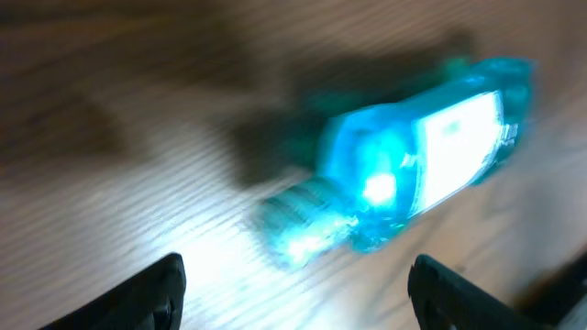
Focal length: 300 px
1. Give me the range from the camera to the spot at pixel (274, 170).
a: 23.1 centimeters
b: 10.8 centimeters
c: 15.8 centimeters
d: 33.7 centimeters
c
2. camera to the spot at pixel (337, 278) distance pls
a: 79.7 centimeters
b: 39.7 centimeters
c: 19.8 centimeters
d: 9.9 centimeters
c
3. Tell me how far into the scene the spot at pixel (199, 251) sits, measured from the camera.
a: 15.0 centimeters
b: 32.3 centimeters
a
